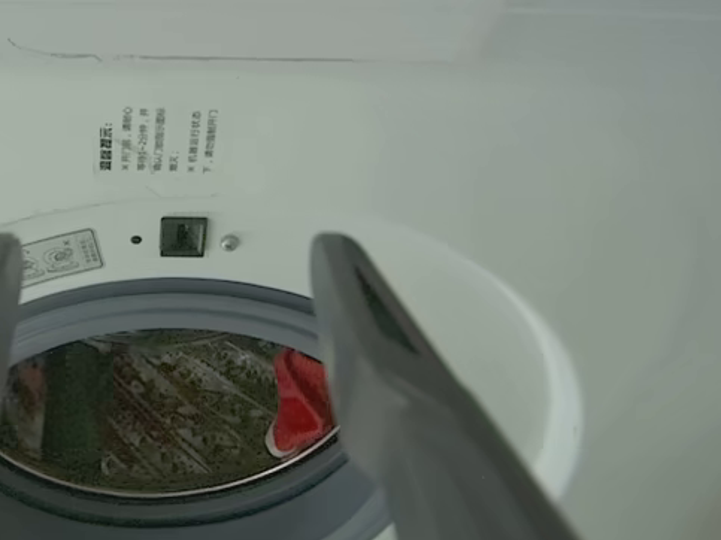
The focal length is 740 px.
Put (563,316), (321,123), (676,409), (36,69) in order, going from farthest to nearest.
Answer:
(676,409) > (563,316) > (321,123) > (36,69)

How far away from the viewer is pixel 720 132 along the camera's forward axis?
35.6 cm

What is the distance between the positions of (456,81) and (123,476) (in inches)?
19.60

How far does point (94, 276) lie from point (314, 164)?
125 mm

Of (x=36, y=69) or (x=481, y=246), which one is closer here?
(x=36, y=69)

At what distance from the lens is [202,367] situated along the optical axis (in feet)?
2.593

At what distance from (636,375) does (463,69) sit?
233 mm

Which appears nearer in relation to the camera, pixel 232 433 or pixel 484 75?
pixel 484 75

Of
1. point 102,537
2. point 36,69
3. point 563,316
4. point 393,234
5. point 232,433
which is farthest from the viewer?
point 232,433

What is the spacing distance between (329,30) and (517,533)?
0.259m

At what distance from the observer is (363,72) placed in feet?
0.951

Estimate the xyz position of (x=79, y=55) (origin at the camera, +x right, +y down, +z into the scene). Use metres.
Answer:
(-0.102, -0.080, 0.254)

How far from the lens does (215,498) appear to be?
64.3cm

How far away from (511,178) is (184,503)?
17.24 inches

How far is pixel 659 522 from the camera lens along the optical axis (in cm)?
59.2

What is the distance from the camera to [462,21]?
0.328 m

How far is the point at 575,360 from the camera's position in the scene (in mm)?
437

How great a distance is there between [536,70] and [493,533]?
0.266m

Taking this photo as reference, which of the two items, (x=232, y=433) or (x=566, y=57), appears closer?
(x=566, y=57)

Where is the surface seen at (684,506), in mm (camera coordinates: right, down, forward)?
(213, 159, 584)

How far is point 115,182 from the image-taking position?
28.9 centimetres

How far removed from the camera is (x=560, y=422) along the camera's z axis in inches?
19.51

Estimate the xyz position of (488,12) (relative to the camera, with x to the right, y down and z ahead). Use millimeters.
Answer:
(55, -114, 342)
